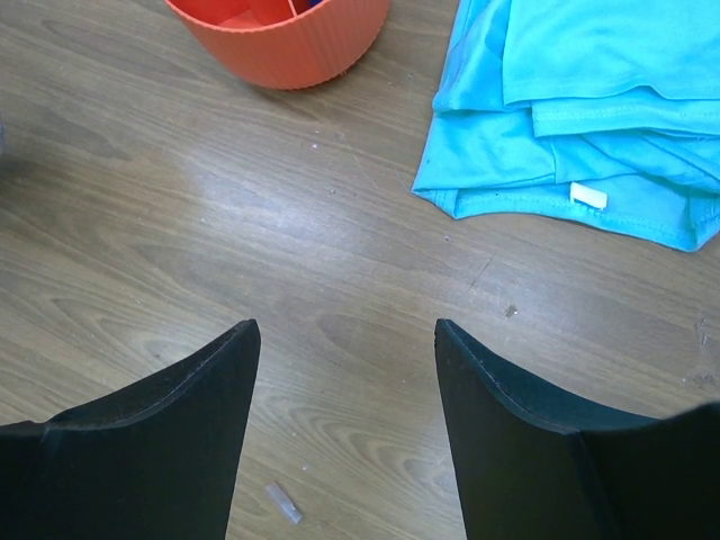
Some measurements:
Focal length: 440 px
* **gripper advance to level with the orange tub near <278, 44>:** 18.8 centimetres
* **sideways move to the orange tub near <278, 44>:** left 4.2 centimetres
